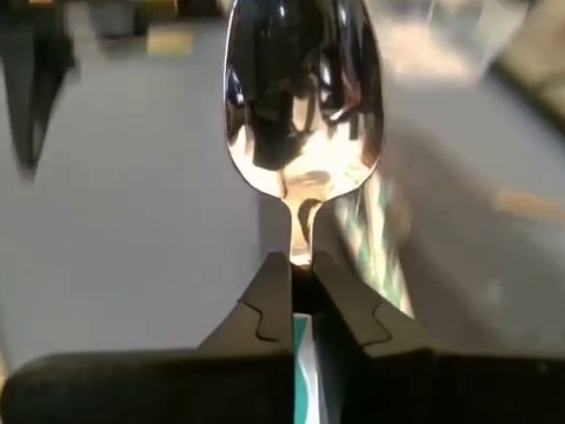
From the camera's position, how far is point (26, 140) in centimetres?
19.2

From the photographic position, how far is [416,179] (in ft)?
1.239

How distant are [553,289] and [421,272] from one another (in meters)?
0.108

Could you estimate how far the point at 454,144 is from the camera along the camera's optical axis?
0.419m

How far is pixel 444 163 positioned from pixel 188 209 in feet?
0.851

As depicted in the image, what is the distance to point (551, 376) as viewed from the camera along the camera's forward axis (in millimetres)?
37

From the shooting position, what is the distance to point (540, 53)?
2.550m

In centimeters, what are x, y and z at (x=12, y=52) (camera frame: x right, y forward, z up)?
(-14.0, 18.7, 8.3)

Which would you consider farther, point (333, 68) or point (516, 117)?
point (516, 117)

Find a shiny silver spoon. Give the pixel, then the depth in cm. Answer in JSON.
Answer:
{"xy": [301, 95], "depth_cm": 11.5}

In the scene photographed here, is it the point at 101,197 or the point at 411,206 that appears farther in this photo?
the point at 411,206

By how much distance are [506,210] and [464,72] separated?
0.683 feet

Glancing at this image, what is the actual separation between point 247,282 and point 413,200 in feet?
0.577

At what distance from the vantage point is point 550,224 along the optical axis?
0.361m

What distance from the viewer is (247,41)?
0.113m

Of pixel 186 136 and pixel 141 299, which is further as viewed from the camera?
pixel 186 136

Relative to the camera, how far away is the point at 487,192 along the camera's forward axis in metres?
0.379

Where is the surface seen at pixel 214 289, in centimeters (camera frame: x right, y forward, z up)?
(-5.1, 28.1, -5.7)
